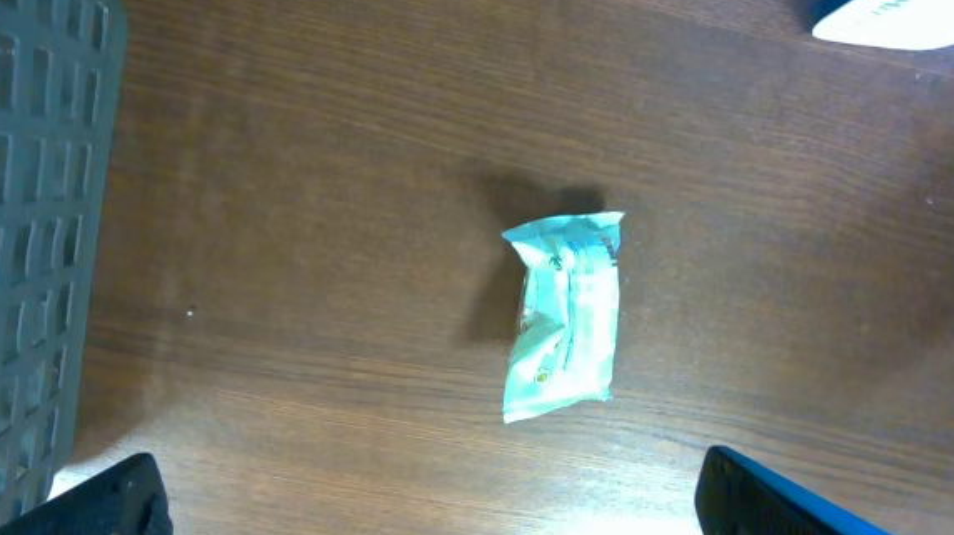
To bring the jaws onto the grey plastic basket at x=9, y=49 vertically in the wrist view, the gripper should travel 2.5 inches up.
The lateral offset of the white bottle from the gripper fingertips is 9.8 inches right.
The gripper's vertical error to the white bottle, expressed in its own frame, is 3.0 inches up.
The image puts the packet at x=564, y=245 at a depth of 11.7 inches.
The lateral shift required before the jaws line up with the grey plastic basket is 6.6 inches left.
